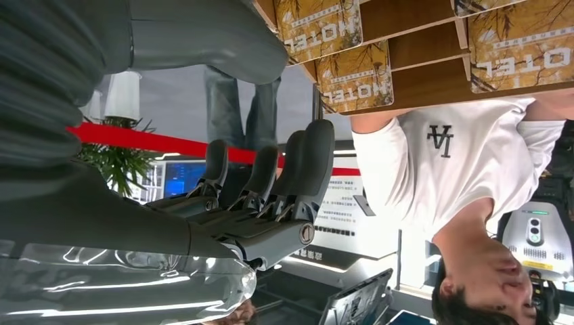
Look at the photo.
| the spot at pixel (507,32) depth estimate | 14.5 cm |
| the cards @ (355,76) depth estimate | 19.5 cm |
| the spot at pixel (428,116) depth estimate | 68.5 cm |
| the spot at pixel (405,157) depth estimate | 67.1 cm |
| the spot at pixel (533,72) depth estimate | 14.3 cm |
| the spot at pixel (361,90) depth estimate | 19.5 cm |
